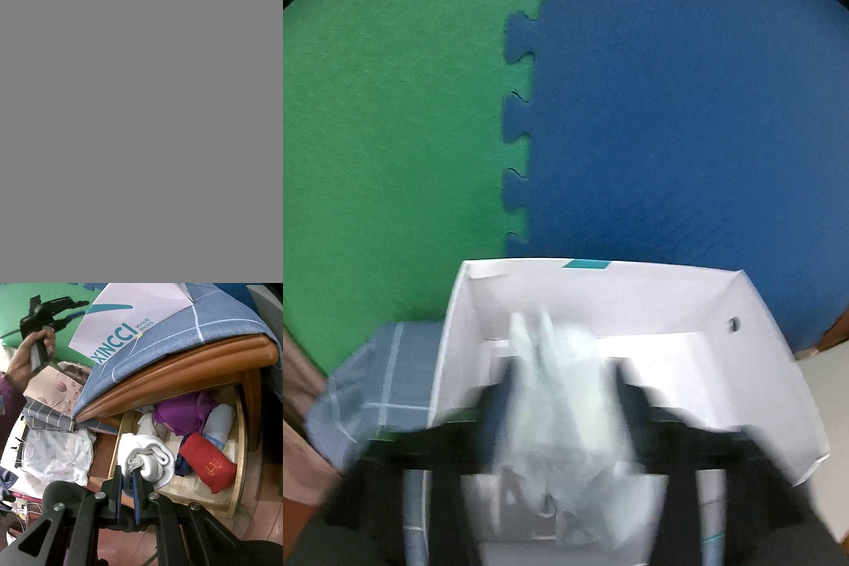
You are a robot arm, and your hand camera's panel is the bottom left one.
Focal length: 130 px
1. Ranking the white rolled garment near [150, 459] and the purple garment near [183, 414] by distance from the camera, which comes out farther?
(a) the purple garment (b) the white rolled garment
(a)
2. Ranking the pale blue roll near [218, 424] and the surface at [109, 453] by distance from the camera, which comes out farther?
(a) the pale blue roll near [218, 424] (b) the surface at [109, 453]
(b)
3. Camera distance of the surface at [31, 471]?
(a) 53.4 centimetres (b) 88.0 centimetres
(b)
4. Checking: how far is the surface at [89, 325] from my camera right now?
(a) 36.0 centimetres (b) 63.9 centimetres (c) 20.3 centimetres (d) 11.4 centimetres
(c)
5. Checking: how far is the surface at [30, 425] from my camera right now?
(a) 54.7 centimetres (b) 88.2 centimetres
(b)
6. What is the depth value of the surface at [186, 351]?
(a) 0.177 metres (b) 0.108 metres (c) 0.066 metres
(b)
